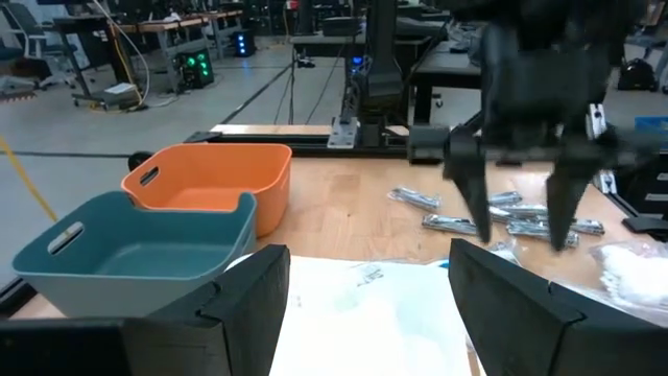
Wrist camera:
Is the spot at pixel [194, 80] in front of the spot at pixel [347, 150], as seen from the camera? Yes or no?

no

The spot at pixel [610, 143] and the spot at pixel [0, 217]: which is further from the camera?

spot at pixel [0, 217]

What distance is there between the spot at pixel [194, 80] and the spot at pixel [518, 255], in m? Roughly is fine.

4.9

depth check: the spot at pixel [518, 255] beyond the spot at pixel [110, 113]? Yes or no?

no

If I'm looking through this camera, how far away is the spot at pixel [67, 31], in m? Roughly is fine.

3.7

